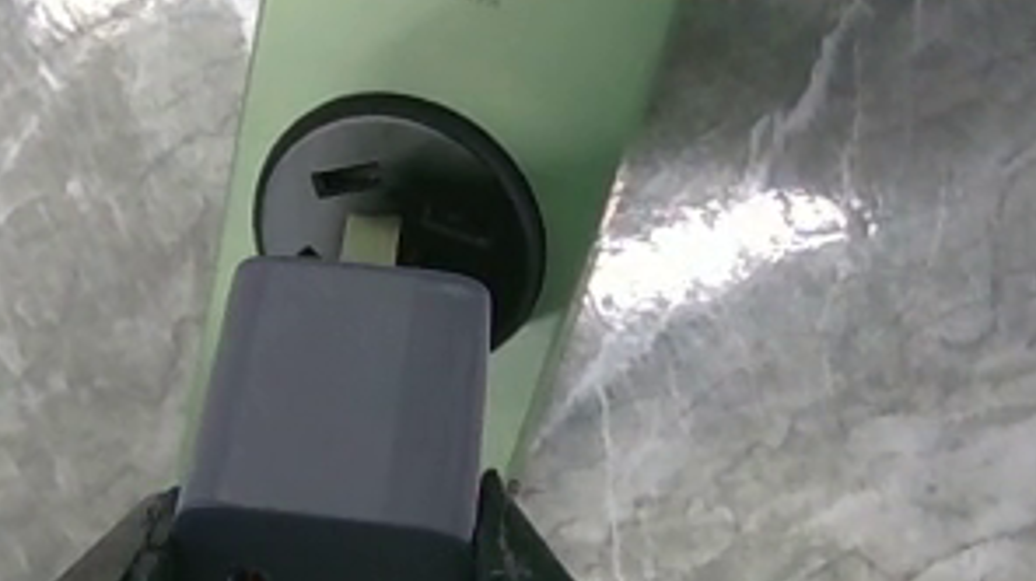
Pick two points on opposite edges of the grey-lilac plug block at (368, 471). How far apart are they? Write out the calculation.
Actual size ≈ 2.6 cm
Edges: (194, 456), (473, 481)
Size in pixels = √((473 - 194)² + (481 - 456)²) = 280 px
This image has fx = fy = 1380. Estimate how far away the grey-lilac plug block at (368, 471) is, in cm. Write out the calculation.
Distance = focal length · actual size / size in pixels = 1380 · 2.6 / 280 = 12.8 cm
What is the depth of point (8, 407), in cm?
24.3
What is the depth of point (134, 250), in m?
0.218
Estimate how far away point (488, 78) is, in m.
0.155
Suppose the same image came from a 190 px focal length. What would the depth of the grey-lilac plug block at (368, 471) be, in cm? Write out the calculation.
Distance = focal length · actual size / size in pixels = 190 · 2.6 / 280 = 1.8 cm
